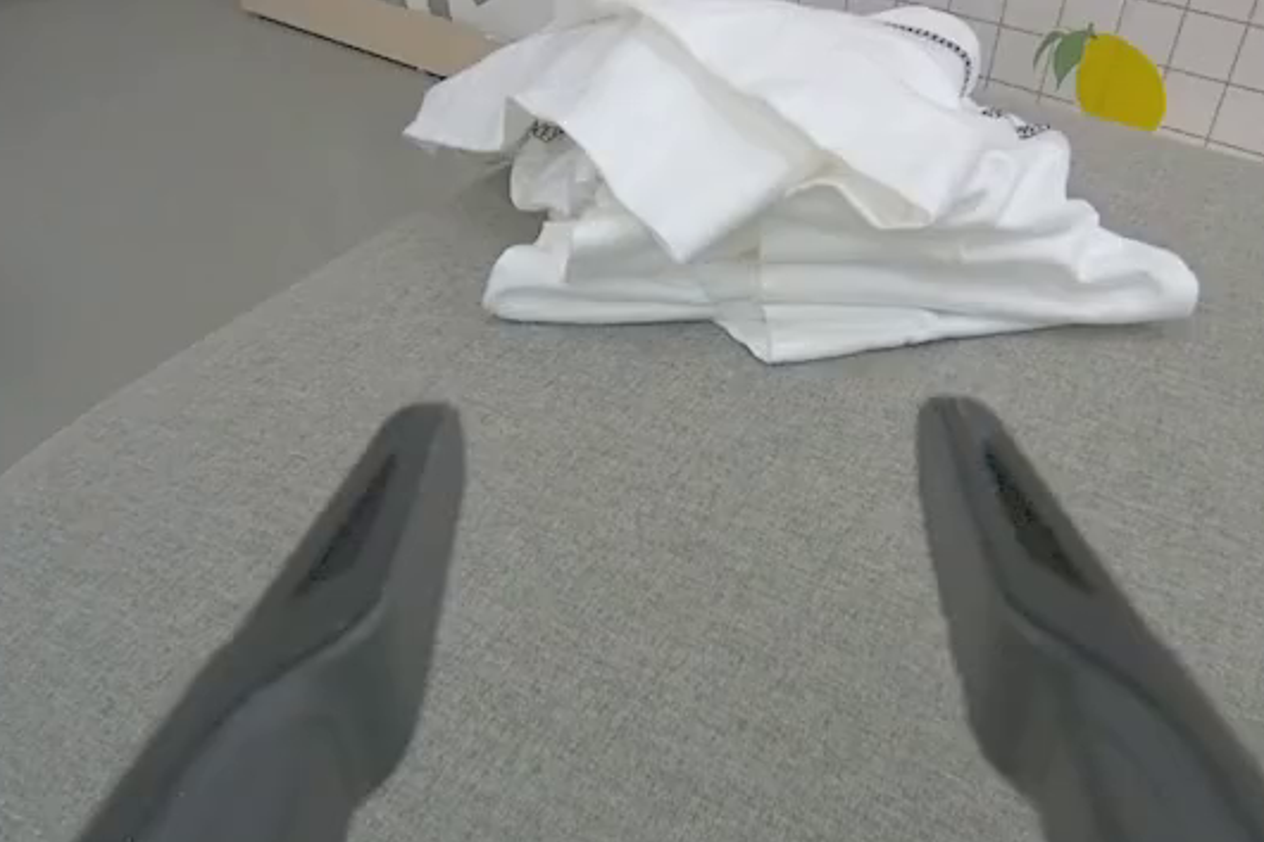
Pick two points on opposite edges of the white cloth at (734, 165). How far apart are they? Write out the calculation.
Real size ≈ 24.7 cm
Edge pixels: (419, 114), (1098, 225)
Size in pixels = sqrt((1098 - 419)^2 + (225 - 114)^2) = 688 px
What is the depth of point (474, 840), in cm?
23.2
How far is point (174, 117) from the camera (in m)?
1.32
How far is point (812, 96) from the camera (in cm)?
31.9
